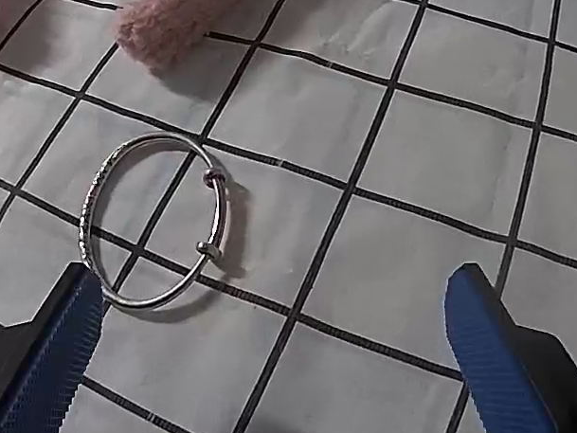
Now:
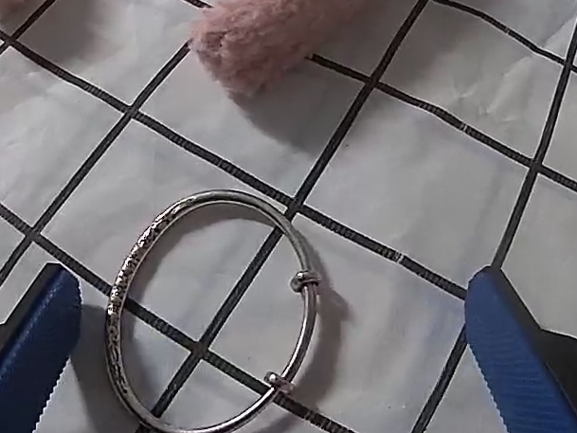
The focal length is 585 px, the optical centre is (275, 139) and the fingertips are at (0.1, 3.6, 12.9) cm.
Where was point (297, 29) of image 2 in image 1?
[188, 13]
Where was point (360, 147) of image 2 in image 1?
[247, 91]
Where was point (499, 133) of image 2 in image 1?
[359, 63]
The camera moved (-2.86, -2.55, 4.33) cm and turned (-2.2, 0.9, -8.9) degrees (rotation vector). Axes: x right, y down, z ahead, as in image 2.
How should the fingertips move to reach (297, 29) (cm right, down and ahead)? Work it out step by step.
Match in image 1: (188, 13)
Lens distortion: small
With the camera's turn undone = (188, 13) rotated by (2.2, -0.9, 8.9) degrees = (200, -24)
Parallax in x = 200 - 297 = -97 px
Pixels from centre = 200 - 275 = -75 px
Depth = (focal length · move right - pixels from centre · move ahead) / parallax = (585 · (-2.86) - (-75) · 4.33) / (-97) = (-1673.1 - (-324.75)) / (-97) = -1348.35 / (-97) = 13.9 cm
Right of the camera = (x - centre x) · depth / focal length = (297 - 275) · 13.9 / 585 = 0.5 cm
Down from the camera = (y - centre y) · depth / focal length = (29 - 139) · 13.9 / 585 = -2.6 cm
From the fingertips = (right, down, depth) - fingertips = (0.5, -2.6, 13.9) - (0.1, 3.6, 12.9) = (0.4, -6.2, 1.0) cm
If I closed now, would that point be between the fingertips? no
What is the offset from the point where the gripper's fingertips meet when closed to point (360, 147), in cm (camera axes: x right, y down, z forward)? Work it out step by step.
Match in image 1: (247, 91)
Lens distortion: small
With the camera's turn undone = (247, 91) rotated by (2.2, -0.9, 8.9) degrees = (247, 64)
Parallax in x = 247 - 360 = -113 px
Pixels from centre = 247 - 275 = -28 px
Depth = (focal length · move right - pixels from centre · move ahead) / parallax = (585 · (-2.86) - (-28) · 4.33) / (-113) = (-1673.1 - (-121.24)) / (-113) = -1551.86 / (-113) = 13.7 cm
Right of the camera = (x - centre x) · depth / focal length = (360 - 275) · 13.7 / 585 = 2.0 cm
Down from the camera = (y - centre y) · depth / focal length = (147 - 139) · 13.7 / 585 = 0.2 cm
From the fingertips = (right, down, depth) - fingertips = (2.0, 0.2, 13.7) - (0.1, 3.6, 12.9) = (1.9, -3.4, 0.8) cm
If I closed now, would that point be between the fingertips? no
